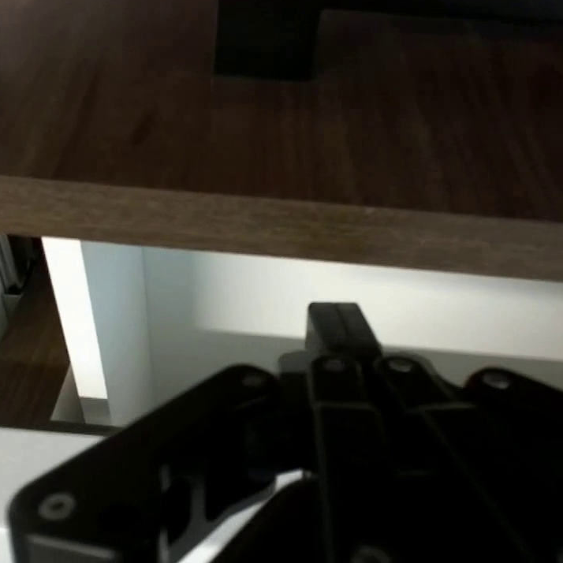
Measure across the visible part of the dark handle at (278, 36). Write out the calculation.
True size ≈ 3.3 cm
Opposite edges: (216, 33), (316, 39)
Size in the image = √((316 − 216)² + (39 − 33)²) = 100 px
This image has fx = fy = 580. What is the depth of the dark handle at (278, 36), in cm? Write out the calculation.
Distance = focal length × true size ÷ size in the image = 580 × 3.3 ÷ 100 = 19.1 cm
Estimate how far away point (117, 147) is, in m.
0.163
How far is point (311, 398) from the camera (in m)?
0.113
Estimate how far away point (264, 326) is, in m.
0.319
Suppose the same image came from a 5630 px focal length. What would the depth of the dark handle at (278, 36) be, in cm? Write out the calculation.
Distance = focal length × true size ÷ size in the image = 5630 × 3.3 ÷ 100 = 185.8 cm
